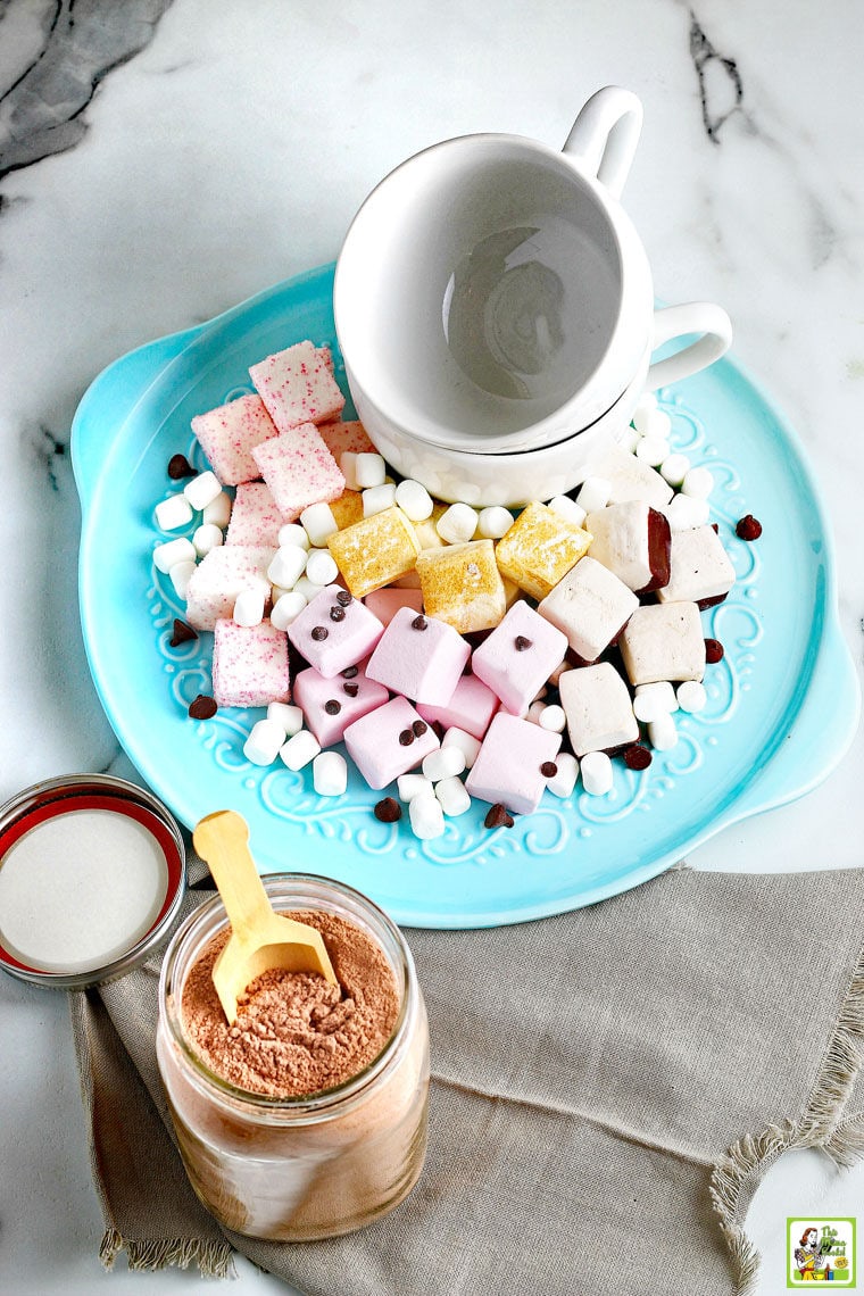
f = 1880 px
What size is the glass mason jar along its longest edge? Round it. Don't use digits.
Four inches
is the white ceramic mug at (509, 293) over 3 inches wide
Yes
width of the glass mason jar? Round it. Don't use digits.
Three inches
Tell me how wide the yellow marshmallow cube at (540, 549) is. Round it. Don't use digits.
One inch
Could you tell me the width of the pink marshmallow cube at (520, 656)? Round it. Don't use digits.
One inch
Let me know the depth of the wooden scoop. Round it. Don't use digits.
Twenty inches
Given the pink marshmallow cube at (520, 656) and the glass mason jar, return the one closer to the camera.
The glass mason jar
